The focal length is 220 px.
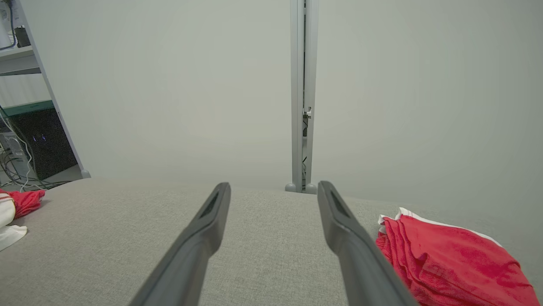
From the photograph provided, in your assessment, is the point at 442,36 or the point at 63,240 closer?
the point at 63,240

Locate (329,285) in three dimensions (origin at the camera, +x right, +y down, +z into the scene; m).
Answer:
(0.066, 0.150, 0.233)

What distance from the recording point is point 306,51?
612 millimetres

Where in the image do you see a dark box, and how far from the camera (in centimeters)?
(39,147), 134.3 centimeters

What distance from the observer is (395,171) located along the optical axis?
2.154ft

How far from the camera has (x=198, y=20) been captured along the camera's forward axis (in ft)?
2.10

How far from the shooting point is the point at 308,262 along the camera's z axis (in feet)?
0.87

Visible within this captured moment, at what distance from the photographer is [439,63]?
541 millimetres

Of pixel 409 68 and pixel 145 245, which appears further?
pixel 409 68

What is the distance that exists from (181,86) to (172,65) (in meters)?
0.07

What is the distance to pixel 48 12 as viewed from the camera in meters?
0.74

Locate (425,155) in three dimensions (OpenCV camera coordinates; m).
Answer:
(0.443, 0.007, 0.618)

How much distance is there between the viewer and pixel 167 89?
738 mm

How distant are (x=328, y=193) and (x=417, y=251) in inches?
7.67

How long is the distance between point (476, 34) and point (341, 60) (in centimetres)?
30.9

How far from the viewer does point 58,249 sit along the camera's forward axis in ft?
0.98

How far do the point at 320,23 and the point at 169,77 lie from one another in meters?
0.49

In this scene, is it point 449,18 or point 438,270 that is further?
point 449,18
